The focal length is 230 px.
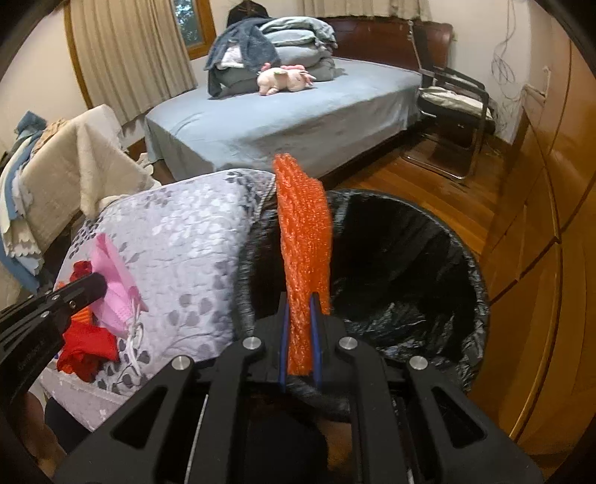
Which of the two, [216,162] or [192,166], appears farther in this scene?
[192,166]

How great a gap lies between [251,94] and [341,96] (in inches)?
22.84

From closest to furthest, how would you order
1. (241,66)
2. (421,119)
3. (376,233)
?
(376,233), (241,66), (421,119)

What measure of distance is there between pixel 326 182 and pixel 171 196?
780 millimetres

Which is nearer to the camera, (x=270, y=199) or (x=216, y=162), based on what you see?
(x=270, y=199)

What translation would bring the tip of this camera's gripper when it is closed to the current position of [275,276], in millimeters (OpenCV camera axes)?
(-35, 9, 190)

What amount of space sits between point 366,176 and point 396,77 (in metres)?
0.847

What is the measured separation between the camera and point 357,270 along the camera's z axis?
41.3 centimetres

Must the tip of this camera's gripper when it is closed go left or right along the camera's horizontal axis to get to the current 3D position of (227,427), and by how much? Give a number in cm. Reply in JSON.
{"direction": "left", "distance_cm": 1.9}

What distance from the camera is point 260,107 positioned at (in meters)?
0.869

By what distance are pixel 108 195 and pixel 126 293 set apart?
67.8cm

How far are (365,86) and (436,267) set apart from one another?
1168 mm

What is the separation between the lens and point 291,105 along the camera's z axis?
2.761 ft

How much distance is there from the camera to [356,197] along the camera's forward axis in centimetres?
36.4

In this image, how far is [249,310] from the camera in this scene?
241 mm

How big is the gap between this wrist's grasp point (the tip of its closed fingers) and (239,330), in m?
0.139

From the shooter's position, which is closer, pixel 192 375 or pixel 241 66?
pixel 192 375

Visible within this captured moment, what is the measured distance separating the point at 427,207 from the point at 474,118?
59.4 cm

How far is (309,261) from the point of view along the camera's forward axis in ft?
0.386

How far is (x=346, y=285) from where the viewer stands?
0.432m

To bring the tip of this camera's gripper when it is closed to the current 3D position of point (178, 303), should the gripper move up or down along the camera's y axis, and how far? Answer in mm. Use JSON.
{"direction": "down", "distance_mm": 50}

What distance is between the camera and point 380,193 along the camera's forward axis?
365 mm

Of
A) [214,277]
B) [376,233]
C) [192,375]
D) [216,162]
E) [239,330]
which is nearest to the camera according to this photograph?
[192,375]

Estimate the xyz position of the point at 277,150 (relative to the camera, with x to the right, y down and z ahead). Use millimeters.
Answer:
(-80, -340, 782)

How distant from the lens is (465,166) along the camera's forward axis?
1.193 metres

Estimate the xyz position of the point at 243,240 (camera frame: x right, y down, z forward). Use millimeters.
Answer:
(-97, -7, 395)

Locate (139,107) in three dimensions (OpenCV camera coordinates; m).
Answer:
(-1.709, -1.460, 1.658)
